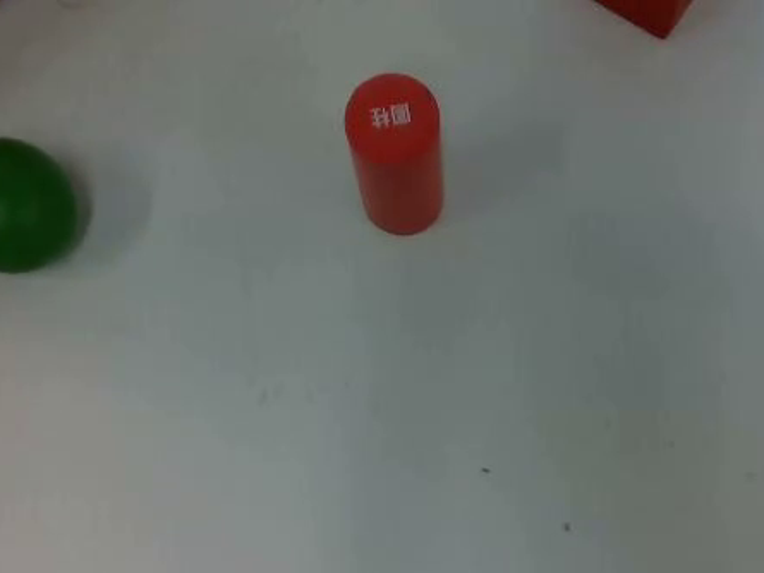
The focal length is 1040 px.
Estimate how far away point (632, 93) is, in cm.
38.6
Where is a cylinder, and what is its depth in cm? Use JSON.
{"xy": [397, 155], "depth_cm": 31.9}
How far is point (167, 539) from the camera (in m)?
0.35
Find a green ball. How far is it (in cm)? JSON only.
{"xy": [4, 206], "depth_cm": 33.9}
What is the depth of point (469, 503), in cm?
35.5
